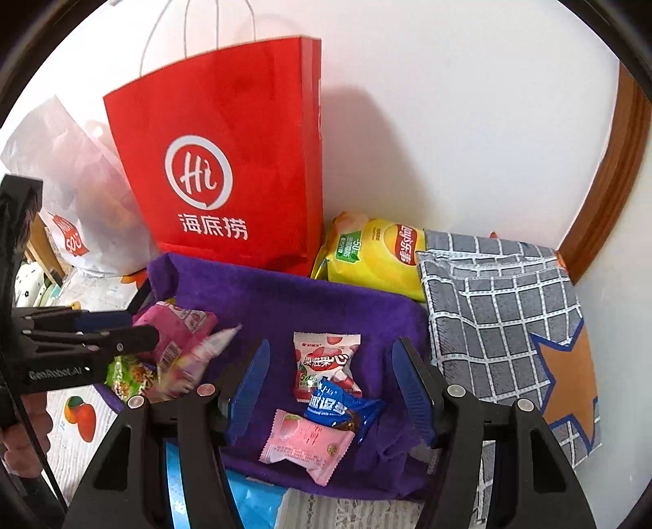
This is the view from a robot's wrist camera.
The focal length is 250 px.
Identify the one closer to the camera: the point at <378, 167> or the point at <503, 377>. Checking the point at <378, 167> against the point at <503, 377>, the one with less depth is the point at <503, 377>.
the point at <510, 213> further from lens than the point at <523, 158>
(yes/no) yes
Could you work out the distance between the point at <523, 158> and the point at <515, 344>? The point at <523, 158> and the point at <515, 344> sit about 25.7 centimeters from each other.
